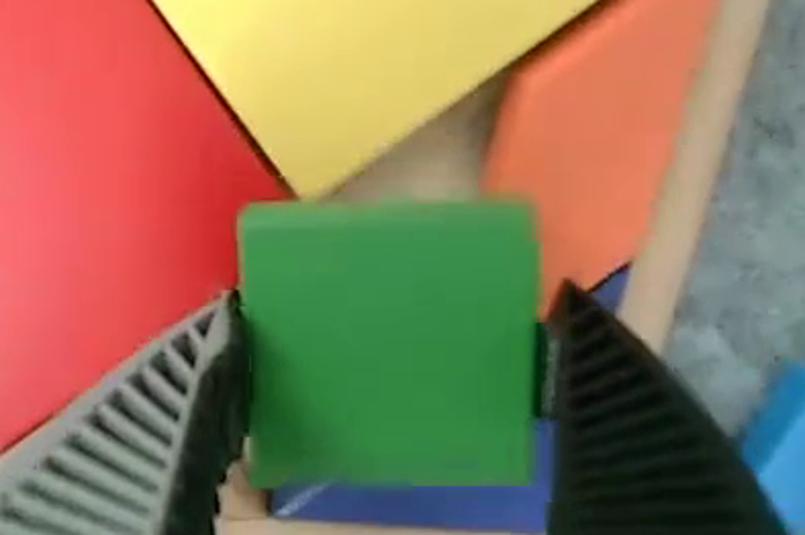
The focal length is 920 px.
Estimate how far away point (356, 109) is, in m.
0.14
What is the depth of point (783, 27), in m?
0.14
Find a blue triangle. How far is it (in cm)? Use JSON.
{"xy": [789, 442], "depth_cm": 15.2}
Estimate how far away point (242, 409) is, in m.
0.12
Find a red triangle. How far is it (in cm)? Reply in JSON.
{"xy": [105, 172], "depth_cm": 13.7}
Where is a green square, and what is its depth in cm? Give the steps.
Location: (391, 315)
Endpoints: (253, 345), (535, 342)
Size in pixels = √((535 - 253)² + (345 - 342)²) = 282 px
Real size ≈ 3.8 cm
Depth = focal length · real size / size in pixels = 920 · 3.8 / 282 = 12.4 cm
